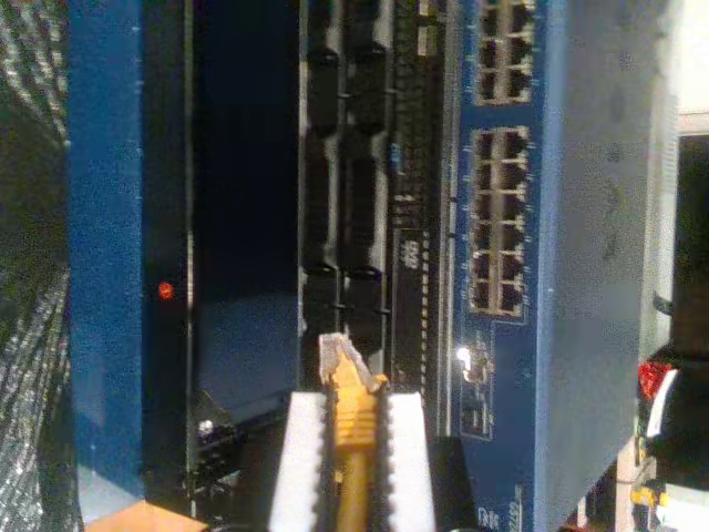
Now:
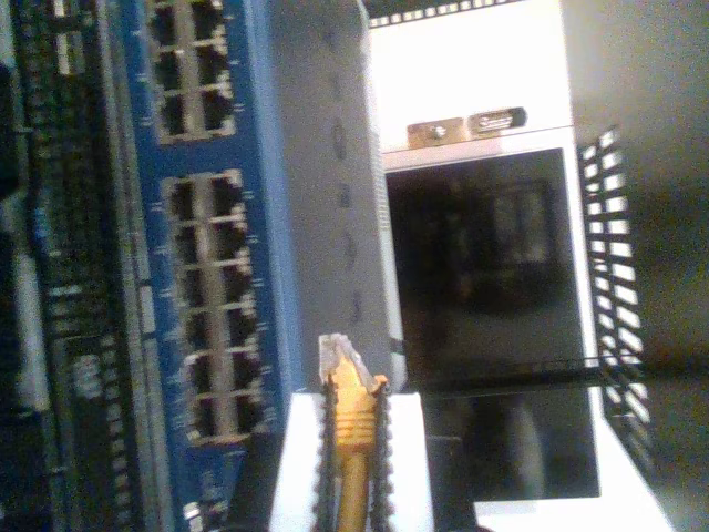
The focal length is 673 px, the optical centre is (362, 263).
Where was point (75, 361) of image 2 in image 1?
[404, 244]
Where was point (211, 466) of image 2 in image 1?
[482, 327]
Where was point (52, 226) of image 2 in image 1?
[400, 156]
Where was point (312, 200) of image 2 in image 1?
[583, 152]
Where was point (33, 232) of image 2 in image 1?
[389, 158]
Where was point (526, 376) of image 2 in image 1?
out of view
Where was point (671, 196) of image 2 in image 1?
out of view
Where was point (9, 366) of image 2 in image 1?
[365, 242]
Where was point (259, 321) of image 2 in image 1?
[526, 235]
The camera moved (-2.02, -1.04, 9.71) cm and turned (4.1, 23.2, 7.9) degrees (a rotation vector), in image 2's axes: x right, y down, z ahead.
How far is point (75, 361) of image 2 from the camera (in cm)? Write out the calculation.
Match in image 1: (404, 244)
Lens distortion: small
Corrected for the turn = (404, 244) rotated by (-4.1, -23.2, -7.9) degrees = (123, 307)
Shift in y = 307 − 361 = -54 px
Pixels from centre = 307 − 263 = 44 px
Depth = (focal length × move down − pixels from centre × move ahead) / shift = (673 × (-1.04) − 44 × 9.71) / (-54) = (-699.92 − 427.24) / (-54) = -1127.16 / (-54) = 20.9 cm
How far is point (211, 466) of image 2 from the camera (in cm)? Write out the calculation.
Match in image 1: (482, 327)
Lens distortion: small
Corrected for the turn = (482, 327) rotated by (-4.1, -23.2, -7.9) degrees = (218, 379)
Shift in y = 379 − 466 = -87 px
Pixels from centre = 379 − 263 = 116 px
Depth = (focal length × move down − pixels from centre × move ahead) / shift = (673 × (-1.04) − 116 × 9.71) / (-87) = (-699.92 − 1126.36) / (-87) = -1826.28 / (-87) = 21.0 cm
